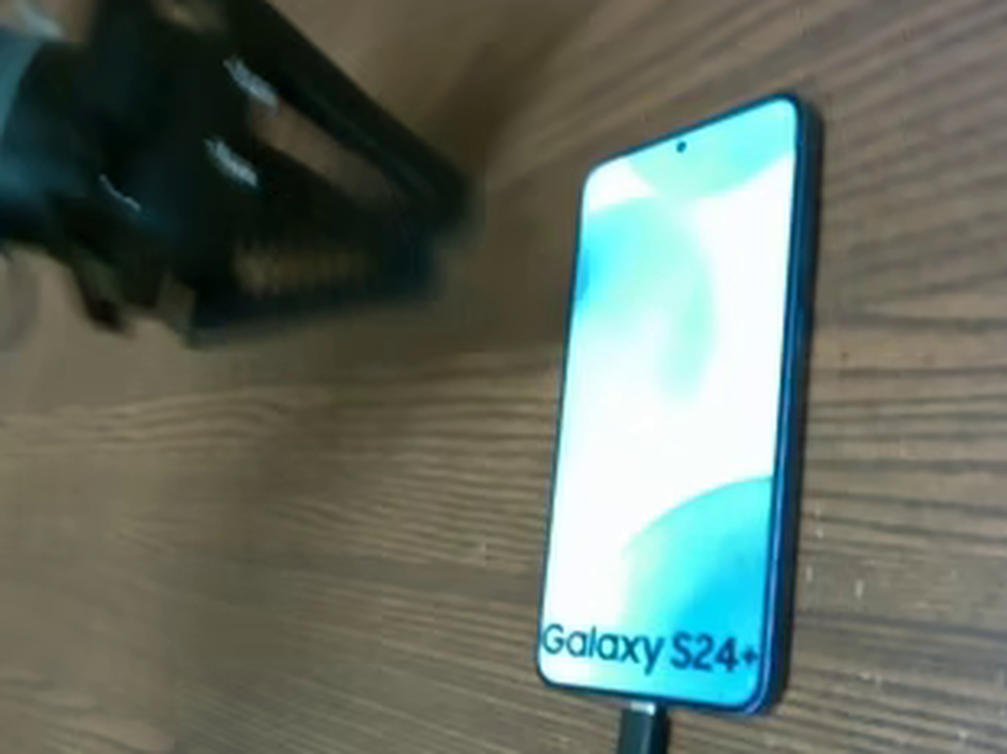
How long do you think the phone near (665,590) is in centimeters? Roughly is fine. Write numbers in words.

sixteen centimetres

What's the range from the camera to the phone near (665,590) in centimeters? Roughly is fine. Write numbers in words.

twenty-seven centimetres

